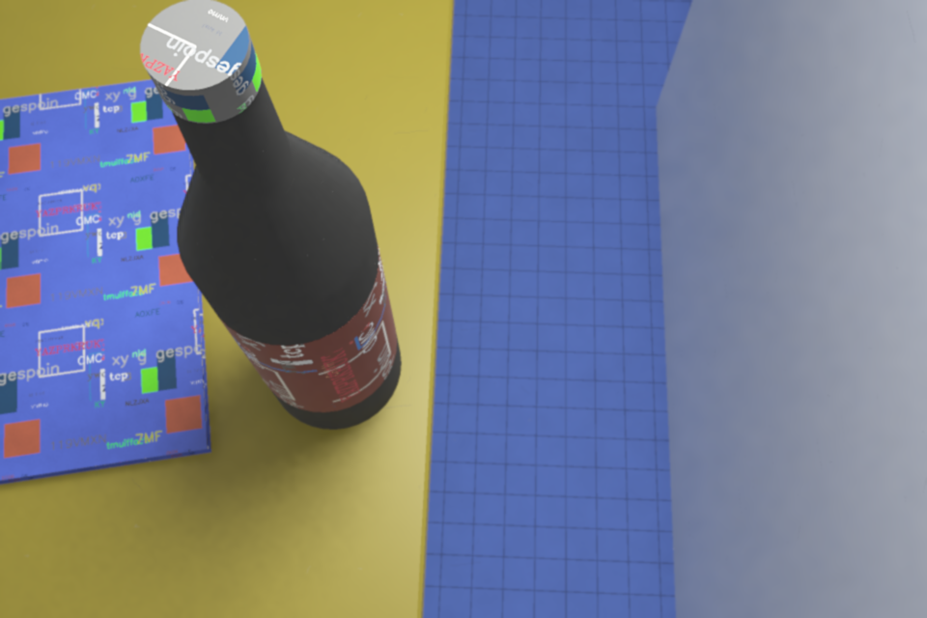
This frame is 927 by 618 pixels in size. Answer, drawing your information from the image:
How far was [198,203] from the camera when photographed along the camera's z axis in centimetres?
32.8

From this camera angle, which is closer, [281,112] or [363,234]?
[363,234]

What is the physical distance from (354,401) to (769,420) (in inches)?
24.78

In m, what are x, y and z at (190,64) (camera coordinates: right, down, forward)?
(-0.075, -0.067, 0.258)

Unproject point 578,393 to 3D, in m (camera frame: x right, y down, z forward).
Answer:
(0.186, 0.136, 1.516)

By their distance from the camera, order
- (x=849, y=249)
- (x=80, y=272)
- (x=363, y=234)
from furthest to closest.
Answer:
(x=849, y=249), (x=80, y=272), (x=363, y=234)

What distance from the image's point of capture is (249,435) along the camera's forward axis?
0.528 metres

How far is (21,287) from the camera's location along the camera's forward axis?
1.804 ft

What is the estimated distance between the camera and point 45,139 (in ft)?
1.918

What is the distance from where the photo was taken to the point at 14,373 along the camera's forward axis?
1.743ft

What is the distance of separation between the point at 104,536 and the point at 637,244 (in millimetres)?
1227

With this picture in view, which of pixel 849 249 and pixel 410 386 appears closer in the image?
pixel 410 386

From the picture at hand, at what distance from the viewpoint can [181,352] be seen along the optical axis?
0.535m

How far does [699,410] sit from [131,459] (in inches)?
36.65

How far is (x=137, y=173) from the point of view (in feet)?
1.890

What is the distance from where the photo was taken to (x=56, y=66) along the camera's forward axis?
0.614 m

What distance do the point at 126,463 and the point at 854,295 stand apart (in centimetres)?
57.6
